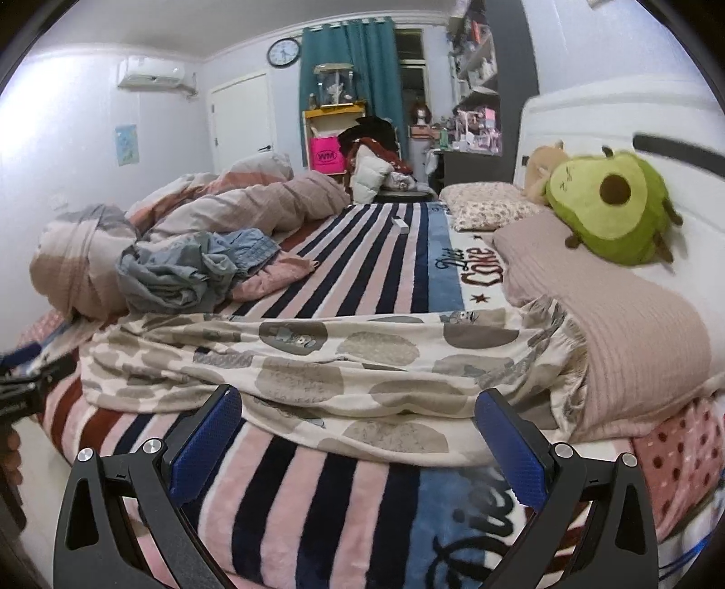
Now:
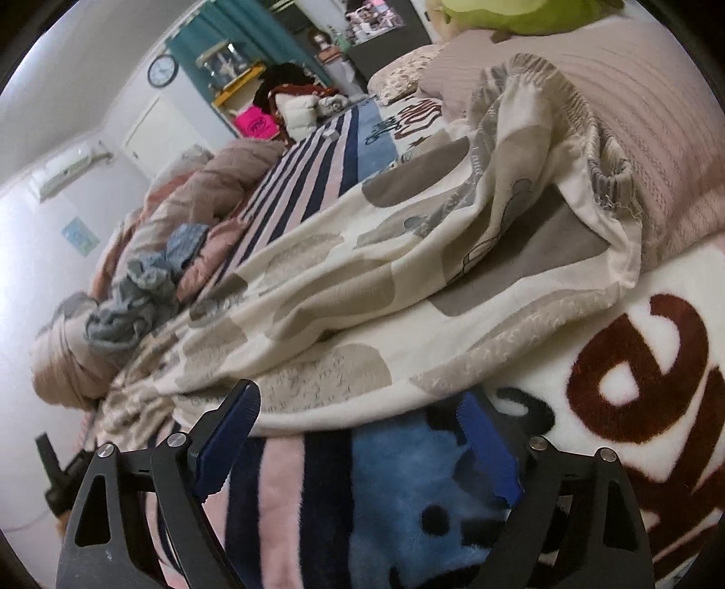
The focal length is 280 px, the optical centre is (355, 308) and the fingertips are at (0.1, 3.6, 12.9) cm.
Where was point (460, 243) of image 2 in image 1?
[500, 400]
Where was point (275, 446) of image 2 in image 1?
[367, 466]
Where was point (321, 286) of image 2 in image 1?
[419, 386]
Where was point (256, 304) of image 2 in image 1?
[366, 372]
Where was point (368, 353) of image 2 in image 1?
[435, 433]
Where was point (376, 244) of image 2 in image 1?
[455, 378]
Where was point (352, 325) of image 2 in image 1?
[425, 414]
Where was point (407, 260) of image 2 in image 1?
[474, 398]
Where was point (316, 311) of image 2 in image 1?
[415, 400]
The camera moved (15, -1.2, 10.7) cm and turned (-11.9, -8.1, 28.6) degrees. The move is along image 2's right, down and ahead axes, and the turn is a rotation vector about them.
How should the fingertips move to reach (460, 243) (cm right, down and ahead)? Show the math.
In image 1: (500, 400)
Lens distortion: too large to triangulate
Estimated depth ≈ 13.8 cm
Right of the camera ≈ 5.6 cm
Down from the camera ≈ -3.4 cm
Offset = (right, down, depth) - fingertips = (5.6, -3.4, 13.8) - (0.1, 3.6, 12.9) = (5.5, -7.0, 0.9) cm
Between the fingers? no
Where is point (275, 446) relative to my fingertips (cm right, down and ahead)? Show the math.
In image 1: (367, 466)
Lens distortion: too large to triangulate
Estimated depth ≈ 14.8 cm
Right of the camera ≈ -4.8 cm
Down from the camera ≈ 8.3 cm
Offset = (right, down, depth) - fingertips = (-4.8, 8.3, 14.8) - (0.1, 3.6, 12.9) = (-4.9, 4.7, 1.9) cm
Between the fingers? no
